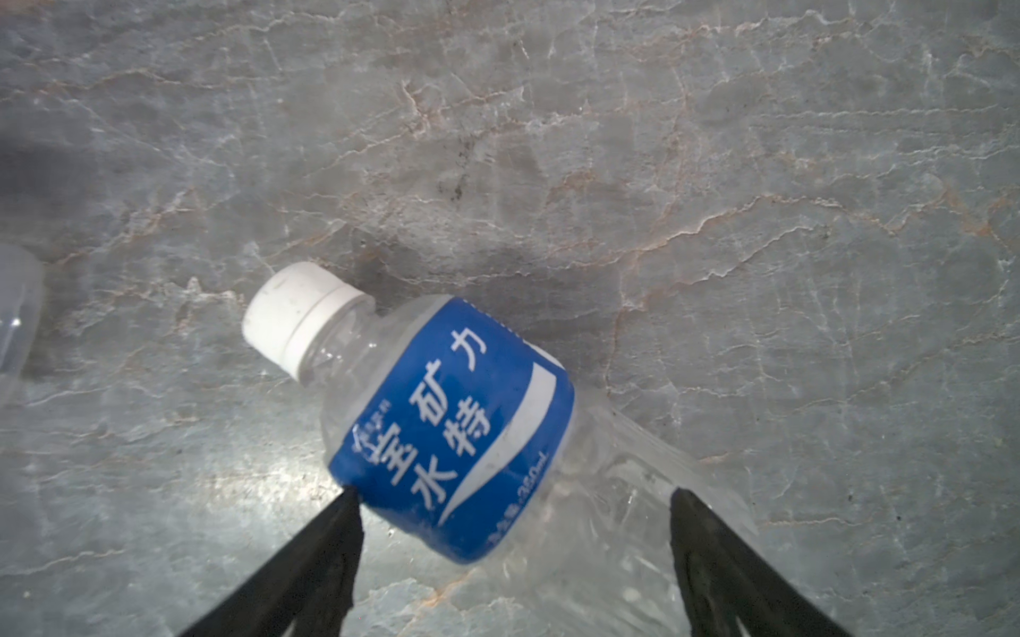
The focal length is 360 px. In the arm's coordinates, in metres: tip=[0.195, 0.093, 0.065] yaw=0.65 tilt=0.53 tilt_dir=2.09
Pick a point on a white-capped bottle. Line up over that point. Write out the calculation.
White-capped bottle: at (458, 430)
Where the gripper would land: (511, 510)
Offset right in the picture: about -0.014 m
Offset up in the picture: about 0.022 m
Picture right, in the arm's axes = (cos(yaw), sin(yaw)) = (cos(0.65), sin(0.65)) = (0.796, 0.605)
Picture up, in the arm's axes = (-sin(yaw), cos(yaw)) = (-0.605, 0.796)
Move = offset right * picture right + offset up * picture up = -0.014 * (0.796, 0.605) + 0.022 * (-0.605, 0.796) = (-0.024, 0.009) m
Target = tip + move = (0.195, 0.093) + (-0.024, 0.009) = (0.171, 0.102) m
Length of the move = sqrt((-0.024)^2 + 0.009^2) = 0.026 m
Already lined up (within 0.02 m)? 0.026 >= 0.02, so no
